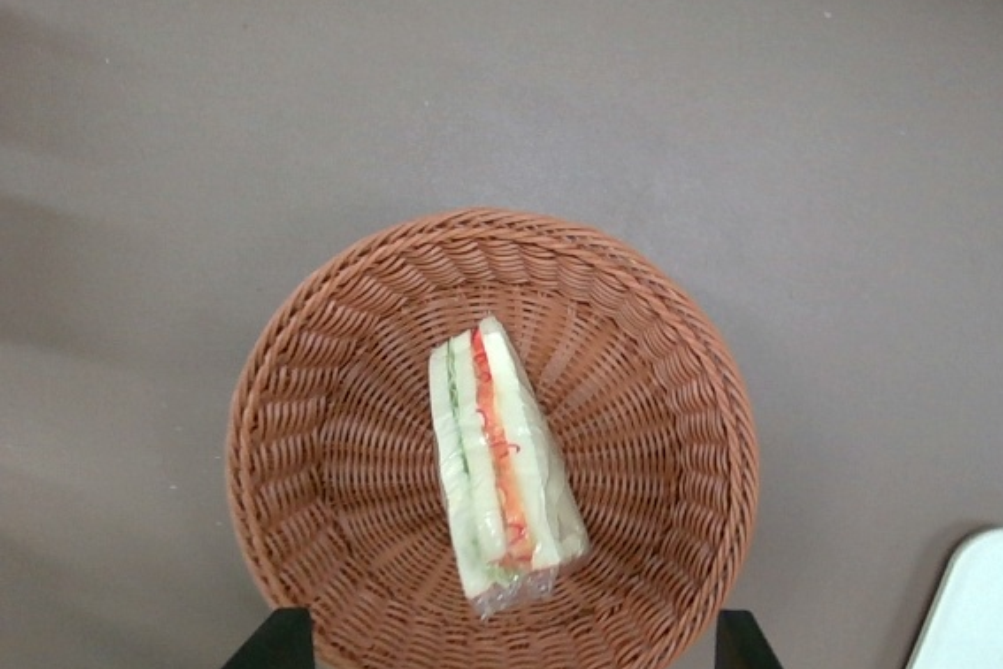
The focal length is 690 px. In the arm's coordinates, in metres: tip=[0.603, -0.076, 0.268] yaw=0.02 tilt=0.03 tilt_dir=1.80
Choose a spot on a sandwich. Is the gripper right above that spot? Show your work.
Sandwich: at (497, 468)
Where the gripper would land: (546, 460)
Gap right in the picture ≈ -0.023 m
Gap up in the picture ≈ -0.003 m
Picture right, in the arm's axes = (cos(yaw), sin(yaw)) = (cos(0.02), sin(0.02)) = (1.000, 0.020)
Picture up, in the arm's axes = (-sin(yaw), cos(yaw)) = (-0.020, 1.000)
Move = gap right * picture right + gap up * picture up = -0.023 * (1.000, 0.020) + (-0.003) * (-0.020, 1.000) = (-0.023, -0.003) m
Goal = tip + move = (0.603, -0.076) + (-0.023, -0.003) = (0.580, -0.079) m
Length of the move = sqrt((-0.023)^2 + (-0.003)^2) = 0.023 m
Lined up (within 0.02 m)? 0.023 >= 0.02, so no
